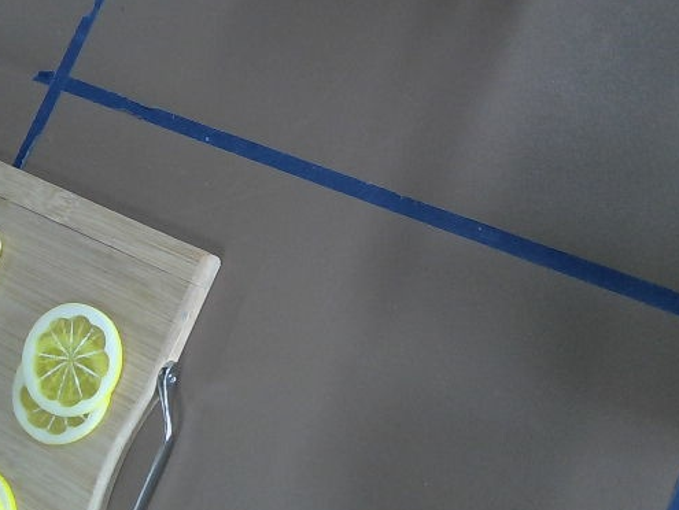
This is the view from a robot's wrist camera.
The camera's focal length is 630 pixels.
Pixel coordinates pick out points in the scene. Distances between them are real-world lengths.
How far are point 489,247 and point 103,265 from each other?
About 8.2 inches.
How much distance separates the camera from point 155,358?
About 13.2 inches.
Camera-to-point 364,13 range?
Point 364,13 sits about 14.1 inches away.
At what distance from the camera does point 634,283 appear?
Somewhere near 12.1 inches.
